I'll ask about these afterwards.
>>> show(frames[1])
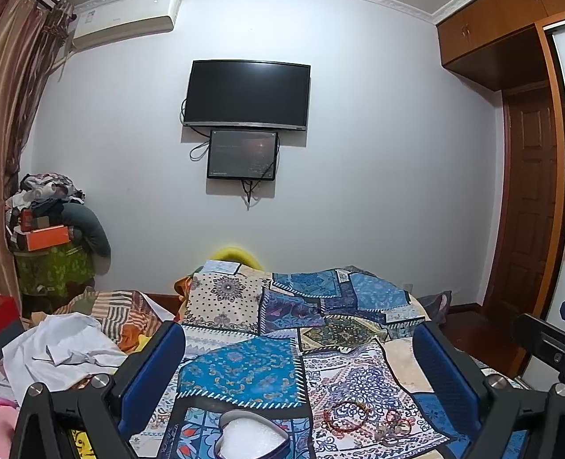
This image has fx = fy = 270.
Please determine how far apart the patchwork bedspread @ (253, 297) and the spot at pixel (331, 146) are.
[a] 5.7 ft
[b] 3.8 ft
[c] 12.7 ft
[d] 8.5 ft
[b] 3.8 ft
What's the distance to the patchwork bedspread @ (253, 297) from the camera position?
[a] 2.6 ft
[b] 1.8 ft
[a] 2.6 ft
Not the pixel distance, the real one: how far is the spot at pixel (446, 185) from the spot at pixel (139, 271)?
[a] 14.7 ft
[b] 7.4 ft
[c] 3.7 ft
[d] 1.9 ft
[b] 7.4 ft
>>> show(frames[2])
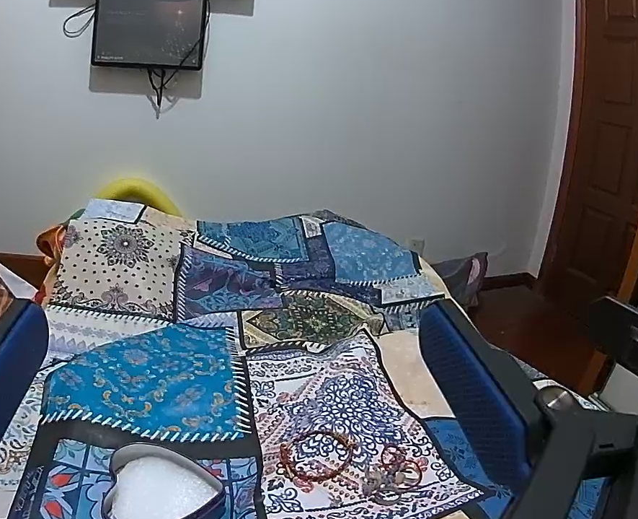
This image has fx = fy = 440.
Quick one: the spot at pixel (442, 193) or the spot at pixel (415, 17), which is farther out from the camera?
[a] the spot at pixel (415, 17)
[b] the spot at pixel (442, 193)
[b] the spot at pixel (442, 193)
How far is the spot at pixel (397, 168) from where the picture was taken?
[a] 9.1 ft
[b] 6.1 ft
[b] 6.1 ft
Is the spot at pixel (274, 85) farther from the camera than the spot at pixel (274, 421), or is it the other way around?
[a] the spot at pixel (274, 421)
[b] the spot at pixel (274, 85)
[b] the spot at pixel (274, 85)
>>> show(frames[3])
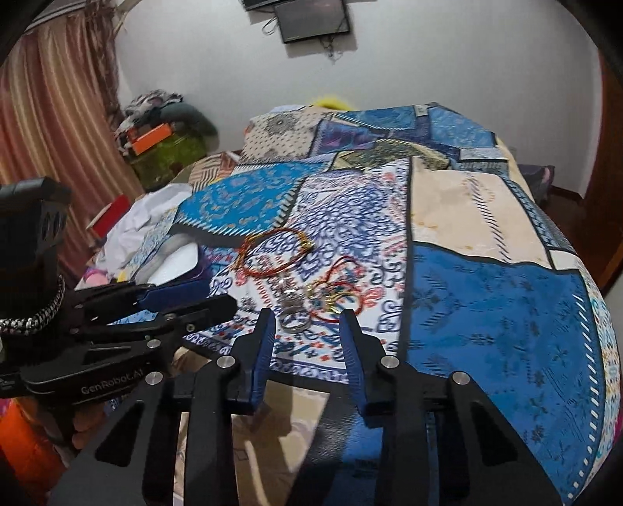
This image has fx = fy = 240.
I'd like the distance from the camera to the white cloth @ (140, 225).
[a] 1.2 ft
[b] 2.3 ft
[b] 2.3 ft
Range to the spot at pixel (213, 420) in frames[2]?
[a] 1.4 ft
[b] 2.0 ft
[a] 1.4 ft
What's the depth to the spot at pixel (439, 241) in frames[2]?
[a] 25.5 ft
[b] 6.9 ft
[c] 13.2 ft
[b] 6.9 ft
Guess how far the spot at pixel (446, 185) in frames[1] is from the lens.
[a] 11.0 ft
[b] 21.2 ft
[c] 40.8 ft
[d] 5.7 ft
[d] 5.7 ft
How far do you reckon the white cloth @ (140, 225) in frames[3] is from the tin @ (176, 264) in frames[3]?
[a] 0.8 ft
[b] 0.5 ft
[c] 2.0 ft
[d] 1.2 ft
[c] 2.0 ft
